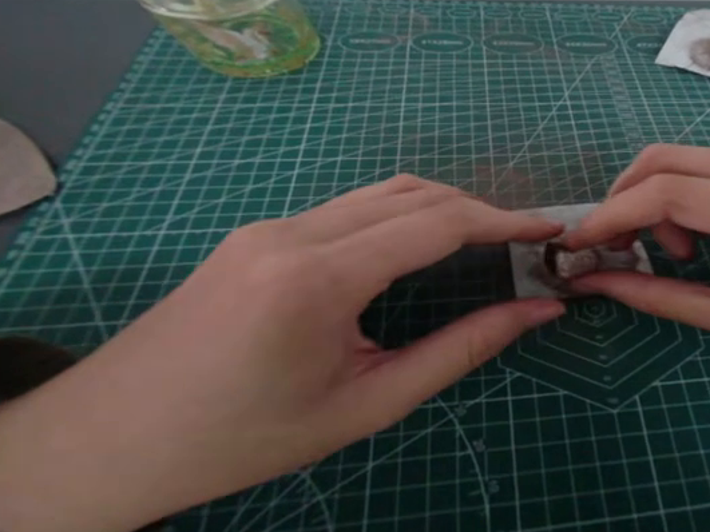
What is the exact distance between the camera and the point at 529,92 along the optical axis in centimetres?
21.8

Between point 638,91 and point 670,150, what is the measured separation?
14.7cm

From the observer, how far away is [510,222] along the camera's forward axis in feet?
0.43

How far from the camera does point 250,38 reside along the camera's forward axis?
23.5 cm

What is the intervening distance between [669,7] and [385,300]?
34.5 cm

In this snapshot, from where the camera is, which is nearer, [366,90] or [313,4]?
[366,90]

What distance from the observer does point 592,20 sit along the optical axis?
0.23 meters

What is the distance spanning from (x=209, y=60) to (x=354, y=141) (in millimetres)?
102

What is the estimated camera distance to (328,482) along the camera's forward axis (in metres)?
0.18

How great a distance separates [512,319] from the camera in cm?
13.6

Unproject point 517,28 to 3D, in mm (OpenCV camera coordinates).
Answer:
(96, -215, 239)

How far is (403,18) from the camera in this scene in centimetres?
26.4

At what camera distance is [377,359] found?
14.0 cm

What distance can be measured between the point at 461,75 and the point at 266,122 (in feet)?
0.38

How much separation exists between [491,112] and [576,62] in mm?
83

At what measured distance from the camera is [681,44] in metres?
0.19

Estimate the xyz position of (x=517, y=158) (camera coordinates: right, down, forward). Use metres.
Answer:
(0.079, -0.072, 0.206)

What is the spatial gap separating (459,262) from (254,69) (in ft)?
0.63

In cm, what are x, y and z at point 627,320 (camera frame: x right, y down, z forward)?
(11.0, 3.6, 16.3)
